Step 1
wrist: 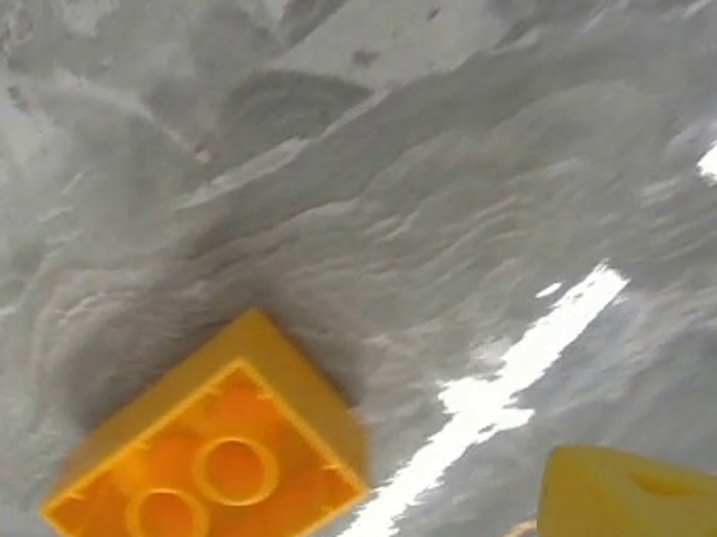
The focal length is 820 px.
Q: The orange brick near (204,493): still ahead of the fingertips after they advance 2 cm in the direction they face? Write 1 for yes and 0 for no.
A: 1
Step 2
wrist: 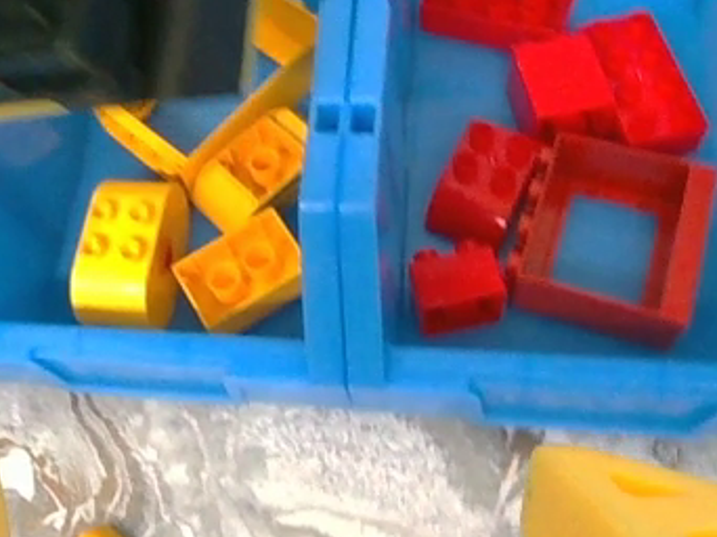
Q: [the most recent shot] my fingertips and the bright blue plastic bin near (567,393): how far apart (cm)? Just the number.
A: 18.8
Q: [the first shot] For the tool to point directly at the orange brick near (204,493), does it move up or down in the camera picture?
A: down
